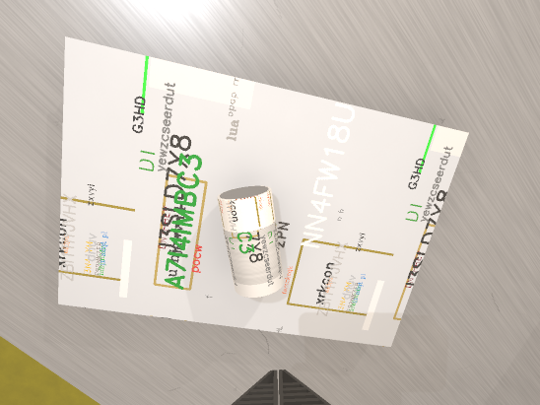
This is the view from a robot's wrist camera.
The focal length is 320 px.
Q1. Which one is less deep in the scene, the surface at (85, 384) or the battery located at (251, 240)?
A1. Comparing the surface at (85, 384) with the battery located at (251, 240), the nearer to the camera is the battery located at (251, 240).

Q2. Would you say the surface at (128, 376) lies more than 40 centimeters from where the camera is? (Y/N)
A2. N.

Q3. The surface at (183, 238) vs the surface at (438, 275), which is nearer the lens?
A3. Between the surface at (183, 238) and the surface at (438, 275), the one that comes first in depth is the surface at (183, 238).

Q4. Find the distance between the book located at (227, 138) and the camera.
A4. The distance from the camera to the book located at (227, 138) is 15.9 centimeters.

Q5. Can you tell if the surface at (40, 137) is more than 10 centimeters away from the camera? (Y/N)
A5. Y.

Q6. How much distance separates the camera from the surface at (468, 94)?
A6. The surface at (468, 94) is at a depth of 17.9 centimeters.

